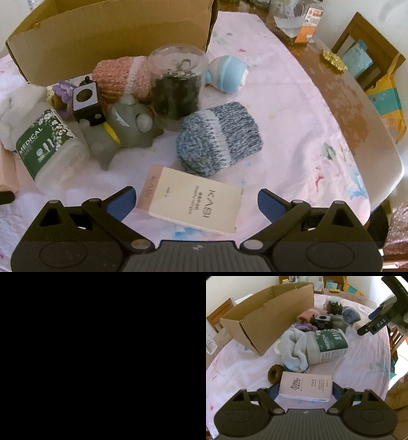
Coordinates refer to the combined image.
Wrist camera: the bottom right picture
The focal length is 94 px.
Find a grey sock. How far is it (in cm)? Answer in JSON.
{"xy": [294, 349], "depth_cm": 14.3}
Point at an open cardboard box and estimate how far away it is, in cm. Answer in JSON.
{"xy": [266, 313], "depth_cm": 16.9}
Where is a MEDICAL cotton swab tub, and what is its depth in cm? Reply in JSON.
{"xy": [327, 345], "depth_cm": 15.7}
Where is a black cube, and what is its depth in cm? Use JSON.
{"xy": [322, 321], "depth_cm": 19.4}
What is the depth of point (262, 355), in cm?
21.4
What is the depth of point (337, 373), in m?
0.170
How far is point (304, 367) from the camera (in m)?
0.153
